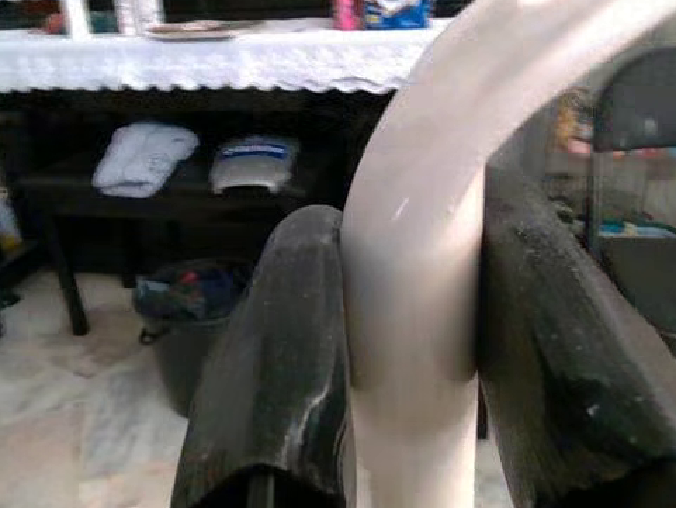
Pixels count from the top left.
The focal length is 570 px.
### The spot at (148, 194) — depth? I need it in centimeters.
124.7cm

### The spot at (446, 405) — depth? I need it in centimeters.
8.5cm

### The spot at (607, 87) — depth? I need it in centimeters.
99.0cm

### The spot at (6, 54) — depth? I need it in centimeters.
128.1cm

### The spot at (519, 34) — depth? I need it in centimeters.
6.2cm

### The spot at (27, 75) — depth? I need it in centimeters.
128.5cm

